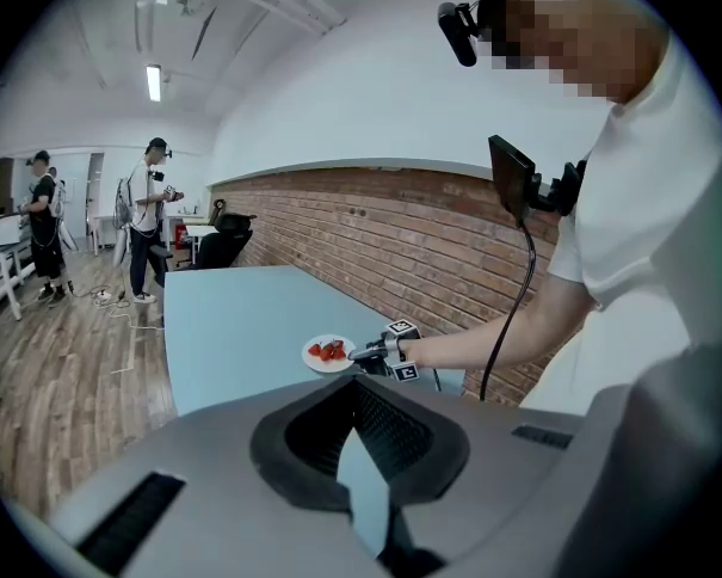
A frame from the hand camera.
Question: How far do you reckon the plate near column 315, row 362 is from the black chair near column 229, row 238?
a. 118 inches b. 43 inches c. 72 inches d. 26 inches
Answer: b.

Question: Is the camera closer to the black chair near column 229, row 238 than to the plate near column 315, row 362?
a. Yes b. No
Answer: b.

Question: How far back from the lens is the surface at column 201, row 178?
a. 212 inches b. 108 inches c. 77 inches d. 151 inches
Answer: b.

